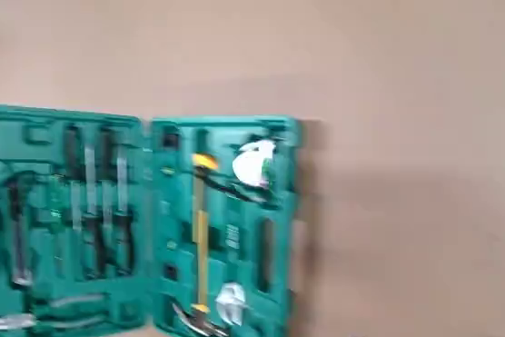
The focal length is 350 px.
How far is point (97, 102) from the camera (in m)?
0.66
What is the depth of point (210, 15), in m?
0.49
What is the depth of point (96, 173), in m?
0.53
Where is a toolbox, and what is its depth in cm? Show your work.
Position in the image: (118, 221)
Edge pixels: (131, 328), (139, 119)
Span in the image = √((139 − 131)² + (328 − 119)²) = 209 px
Physical span ≈ 34.8 cm
Distance from the camera = focal length × physical span ÷ span in the image = 350 × 34.8 ÷ 209 = 58.3 cm
